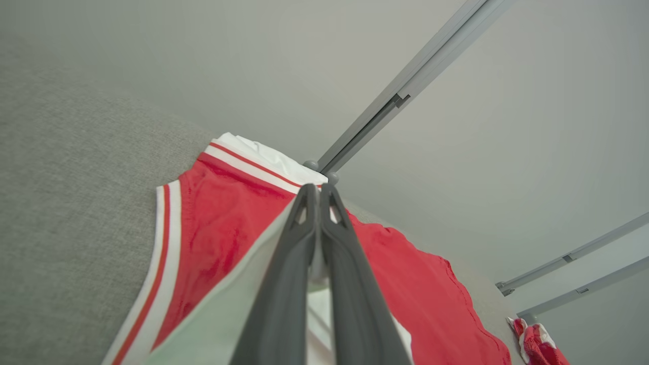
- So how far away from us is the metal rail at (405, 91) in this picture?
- The range from the camera to the metal rail at (405, 91) is 54 cm.
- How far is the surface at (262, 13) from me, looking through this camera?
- The camera sees the surface at (262, 13) at a depth of 43 cm.
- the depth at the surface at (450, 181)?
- The estimated depth of the surface at (450, 181) from the camera is 71 cm.
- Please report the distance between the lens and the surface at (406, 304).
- From where the picture was taken, the surface at (406, 304) is about 26 cm away.
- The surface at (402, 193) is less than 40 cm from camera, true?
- No
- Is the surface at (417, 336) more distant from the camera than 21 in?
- No
